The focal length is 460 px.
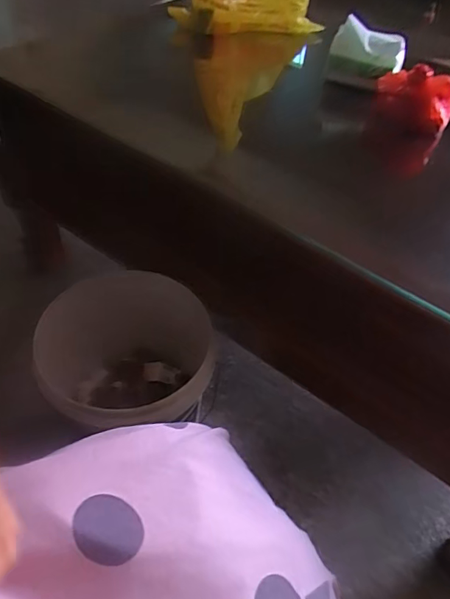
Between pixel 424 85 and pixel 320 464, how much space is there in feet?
2.454

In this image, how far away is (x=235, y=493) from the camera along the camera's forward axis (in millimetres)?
418

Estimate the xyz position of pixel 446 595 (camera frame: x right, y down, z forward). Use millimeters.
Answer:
(394, 527, 814)

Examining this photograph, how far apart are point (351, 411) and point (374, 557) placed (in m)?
0.317

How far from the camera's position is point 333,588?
42.8cm

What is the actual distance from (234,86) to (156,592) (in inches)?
46.20

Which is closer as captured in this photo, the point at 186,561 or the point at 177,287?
the point at 186,561

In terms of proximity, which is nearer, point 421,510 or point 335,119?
point 421,510

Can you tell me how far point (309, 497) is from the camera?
932 millimetres

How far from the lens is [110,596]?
319 millimetres

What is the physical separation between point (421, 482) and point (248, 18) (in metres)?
1.109

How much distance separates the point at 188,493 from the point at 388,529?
68.2 centimetres

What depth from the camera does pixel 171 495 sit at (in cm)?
38.1

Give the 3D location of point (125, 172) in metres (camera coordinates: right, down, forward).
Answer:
(-0.237, -0.302, 1.101)

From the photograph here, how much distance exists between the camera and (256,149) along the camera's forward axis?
1447 millimetres

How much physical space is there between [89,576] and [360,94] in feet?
3.274

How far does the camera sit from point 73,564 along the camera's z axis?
0.324m

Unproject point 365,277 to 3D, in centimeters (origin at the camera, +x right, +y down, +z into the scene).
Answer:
(18.7, -2.9, 61.3)

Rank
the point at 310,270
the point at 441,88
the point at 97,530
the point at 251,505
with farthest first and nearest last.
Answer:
the point at 441,88 > the point at 310,270 > the point at 251,505 > the point at 97,530

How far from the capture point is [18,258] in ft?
4.369

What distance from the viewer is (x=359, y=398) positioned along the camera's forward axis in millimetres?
759

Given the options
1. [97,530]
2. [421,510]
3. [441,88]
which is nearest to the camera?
[97,530]
